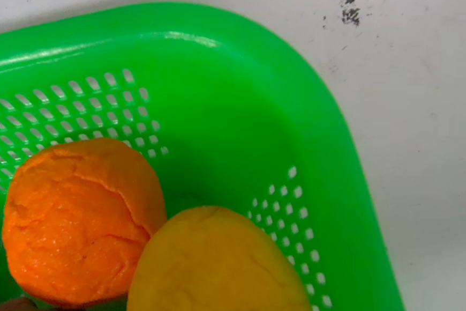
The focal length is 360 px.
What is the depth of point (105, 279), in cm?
14.9
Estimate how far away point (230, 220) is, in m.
0.129
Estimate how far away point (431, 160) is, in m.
0.212
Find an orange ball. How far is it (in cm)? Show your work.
Location: (85, 205)
Endpoints: (2, 239), (164, 207)
Apparent size = sqrt((164 - 2)**2 + (239 - 207)**2) = 165 px
Physical size ~ 6.6 cm
Depth = focal length * physical size / apparent size = 360 * 6.6 / 165 = 14.4 cm
